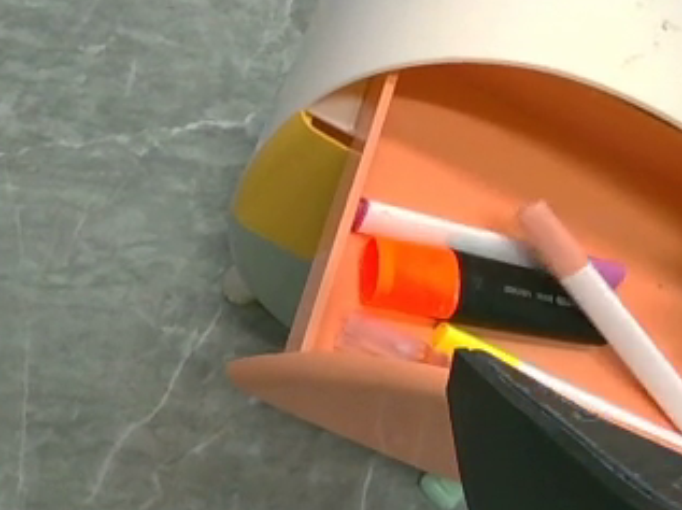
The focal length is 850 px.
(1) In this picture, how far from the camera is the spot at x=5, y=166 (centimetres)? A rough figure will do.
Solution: Roughly 45 cm
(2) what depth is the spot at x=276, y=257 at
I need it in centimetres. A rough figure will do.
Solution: Roughly 40 cm
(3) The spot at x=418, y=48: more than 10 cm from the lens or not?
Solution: Yes
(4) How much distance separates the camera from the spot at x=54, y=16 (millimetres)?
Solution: Roughly 511 mm
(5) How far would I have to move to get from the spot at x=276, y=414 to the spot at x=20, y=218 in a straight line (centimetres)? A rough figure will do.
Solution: Roughly 18 cm
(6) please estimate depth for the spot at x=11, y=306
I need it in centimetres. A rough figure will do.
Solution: Roughly 42 cm
